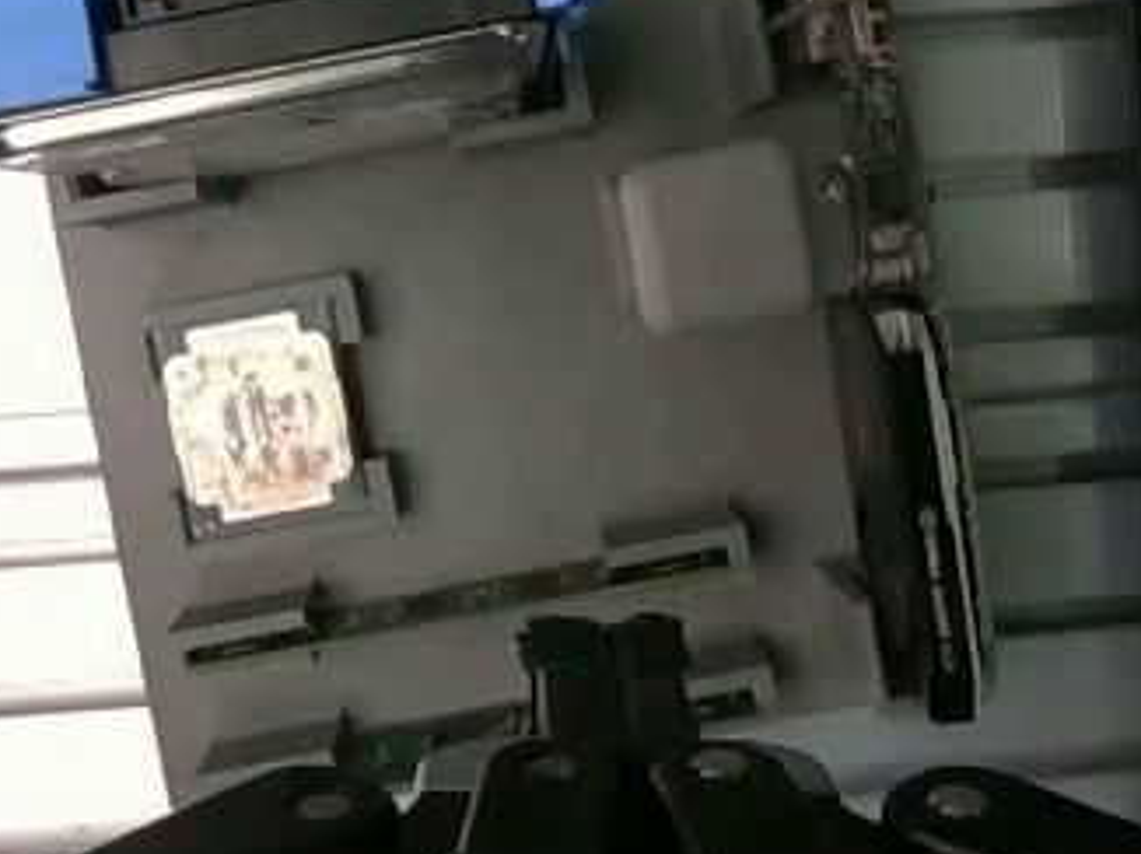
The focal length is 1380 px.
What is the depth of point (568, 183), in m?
0.36
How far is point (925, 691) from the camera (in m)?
0.29
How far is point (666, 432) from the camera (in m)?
0.36
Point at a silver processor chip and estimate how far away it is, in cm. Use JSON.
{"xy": [257, 397], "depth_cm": 34.4}
